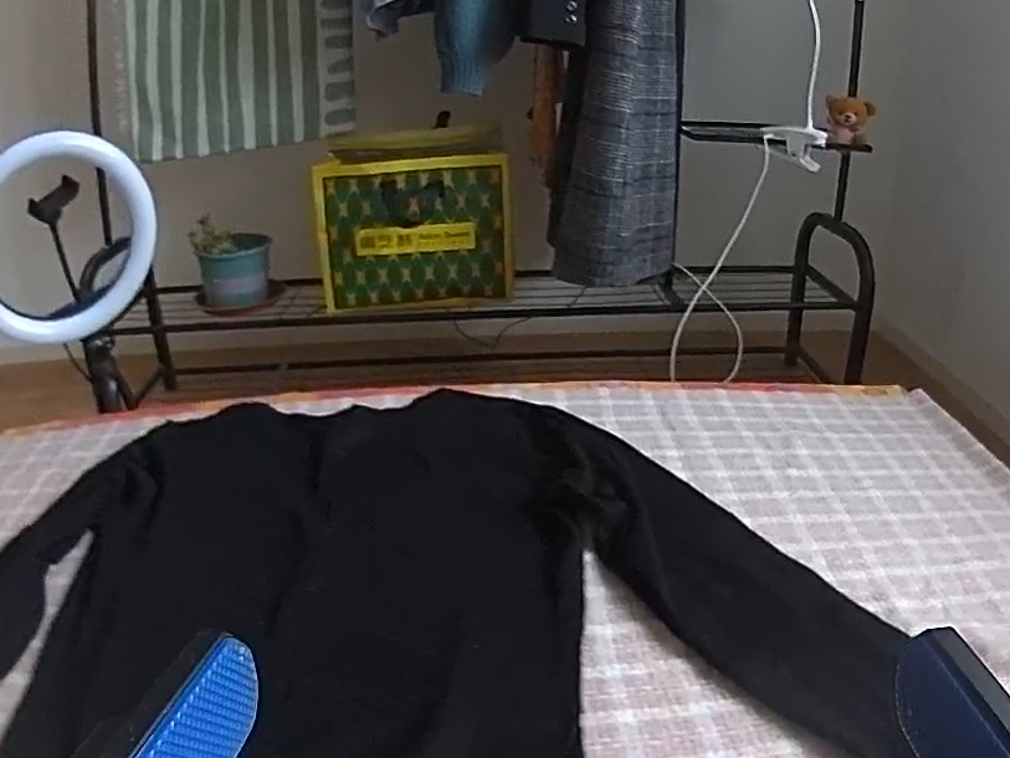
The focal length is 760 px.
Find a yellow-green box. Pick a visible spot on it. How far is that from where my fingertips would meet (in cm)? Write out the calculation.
Where the fingertips would meet: at (582, 623), depth ≈ 12.9 cm
Yellow-green box: at (413, 234), depth ≈ 121.6 cm
Ahead = object depth - fingertip depth = 121.6 - 12.9 = 108.7 cm
Right of the fingertips ≈ -27.0 cm
Down from the fingertips ≈ -33.2 cm
Total distance = sqrt(ahead^2 + right^2 + down^2) = sqrt(108.7^2 + (-27.0)^2 + (-33.2)^2) = 116.8 cm
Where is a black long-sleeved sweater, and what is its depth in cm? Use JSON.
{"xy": [369, 582], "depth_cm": 54.0}
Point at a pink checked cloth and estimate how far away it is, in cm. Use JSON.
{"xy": [841, 457], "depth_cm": 73.5}
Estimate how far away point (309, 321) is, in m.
1.25
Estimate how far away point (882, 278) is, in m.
1.84
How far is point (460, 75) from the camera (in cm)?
98.1
